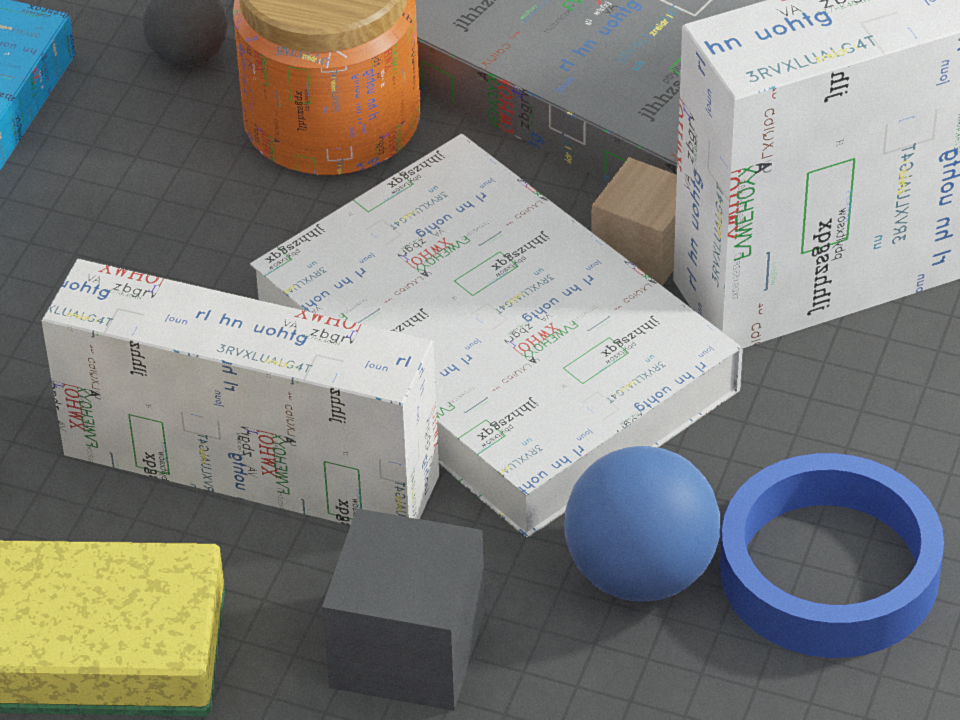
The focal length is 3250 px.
Prompt: Based on this photo, what's the distance between the book near (510, 325) and the box near (242, 395) in m?
Response: 0.15 m

Prompt: If I'm looking through this camera, how far away is the box near (242, 395) in m?
Response: 1.40 m

Prompt: Tell me how far into the scene the book near (510, 325) sits, measured from the camera. (Unit: m)
Response: 1.48 m

Prompt: What is the depth value of point (201, 207) in m?
Response: 1.58 m

Prompt: What distance is point (495, 64) from the camera at in m?
Response: 1.60 m

Prompt: From where this photo was taken, how far away is point (569, 401) in m?
Response: 1.45 m

Prompt: Is point (614, 349) more distant from the camera than 2 m? Write 1 for yes and 0 for no.
Response: 0

Prompt: depth from camera for the ball near (642, 523)
(Unit: m)
Response: 1.36 m

